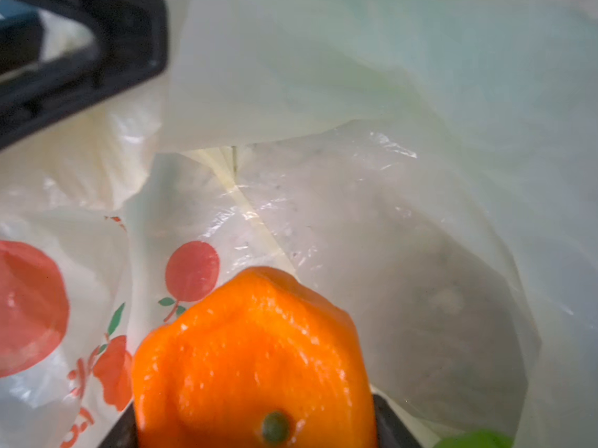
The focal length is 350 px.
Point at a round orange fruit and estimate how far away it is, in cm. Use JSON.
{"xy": [252, 346], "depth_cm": 7.7}
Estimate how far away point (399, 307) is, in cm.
20.3
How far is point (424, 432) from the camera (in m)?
0.181
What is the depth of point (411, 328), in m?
0.198
